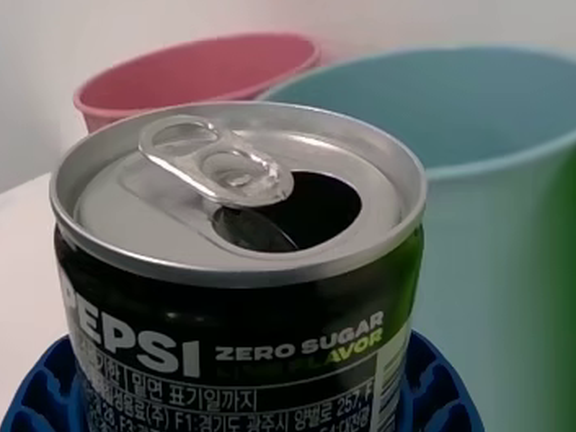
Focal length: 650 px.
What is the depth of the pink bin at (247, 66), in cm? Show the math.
Physical size ≈ 17.0 cm
Opposite edges: (74, 100), (318, 50)
Size in pixels = √((318 - 74)² + (100 - 50)²) = 249 px
Distance = focal length × physical size / size in pixels = 650 × 17.0 / 249 = 44.4 cm
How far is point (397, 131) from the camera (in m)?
0.373
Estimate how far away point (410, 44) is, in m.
0.409
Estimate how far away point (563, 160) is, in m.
0.234
